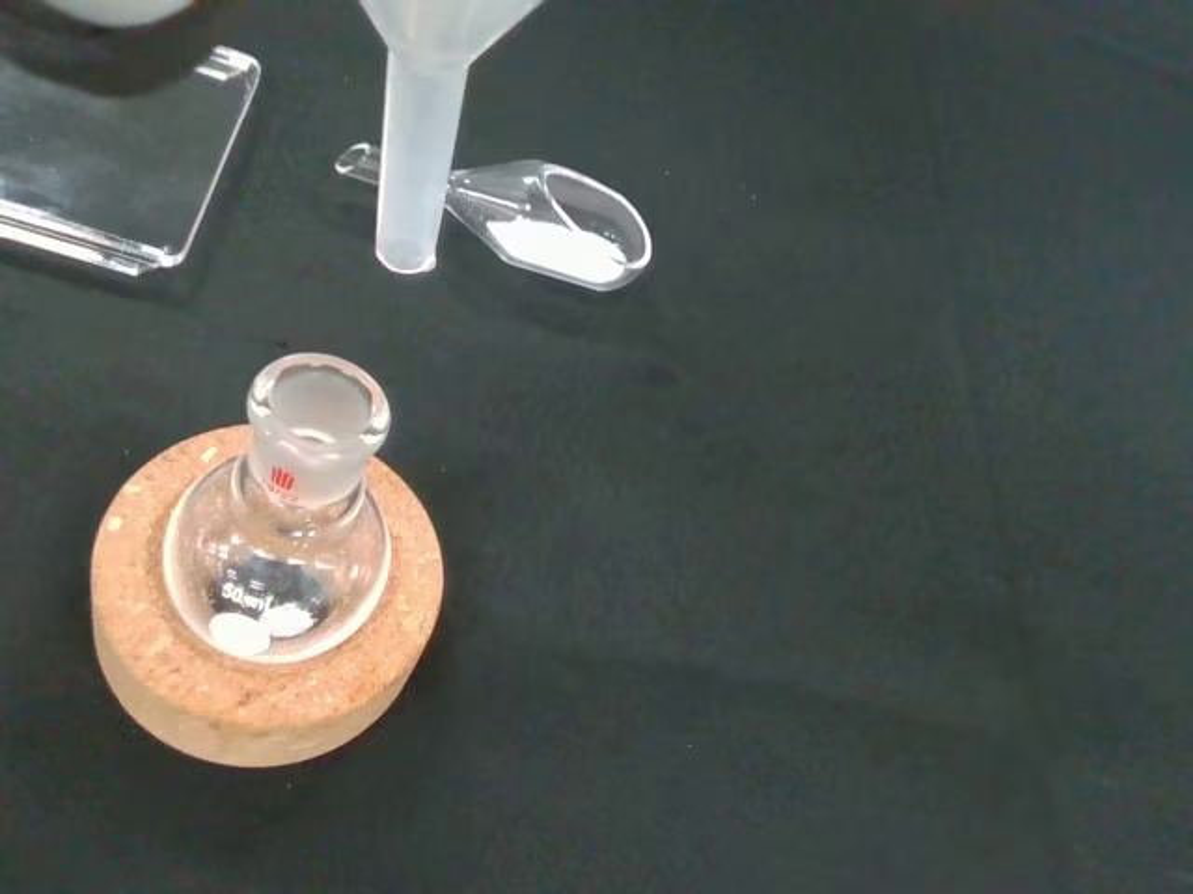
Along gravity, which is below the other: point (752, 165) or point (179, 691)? point (752, 165)
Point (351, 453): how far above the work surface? 0.085 meters
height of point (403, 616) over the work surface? 0.031 meters
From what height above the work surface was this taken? 0.276 meters
